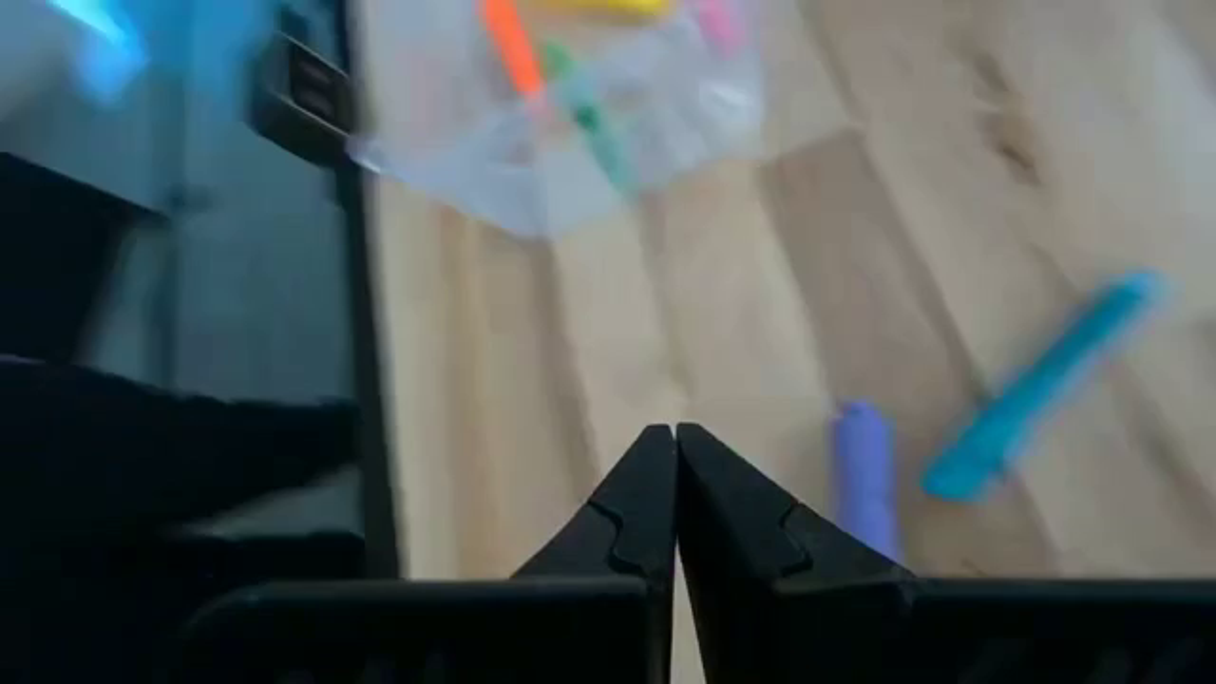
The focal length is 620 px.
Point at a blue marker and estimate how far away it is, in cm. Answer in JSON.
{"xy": [985, 447], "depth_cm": 18.1}
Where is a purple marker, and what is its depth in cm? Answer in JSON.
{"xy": [863, 458], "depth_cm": 18.6}
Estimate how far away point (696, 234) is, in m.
0.242
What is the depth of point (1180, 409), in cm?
17.1
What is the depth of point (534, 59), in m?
0.294
